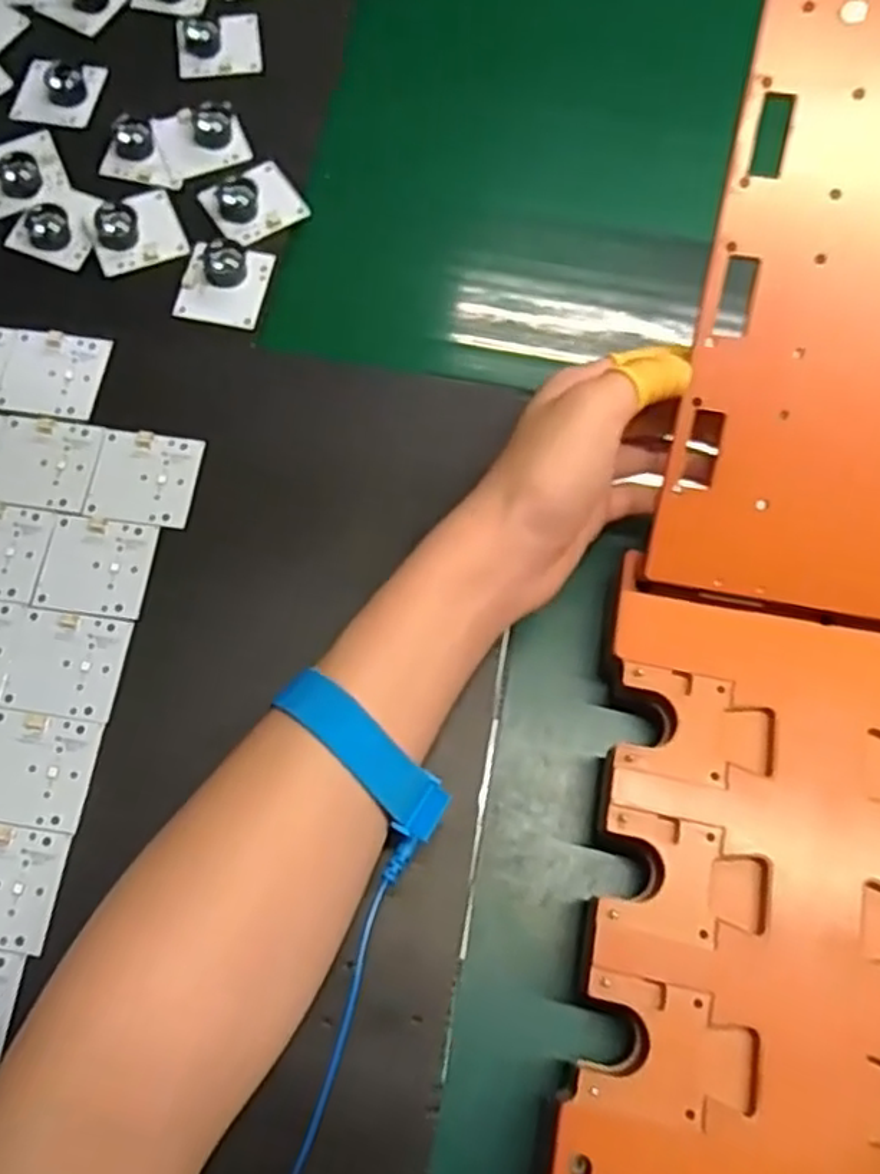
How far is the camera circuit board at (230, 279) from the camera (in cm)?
44.6
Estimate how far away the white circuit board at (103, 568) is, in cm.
36.3
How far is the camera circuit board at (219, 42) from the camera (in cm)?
50.2
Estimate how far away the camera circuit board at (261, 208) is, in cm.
46.4
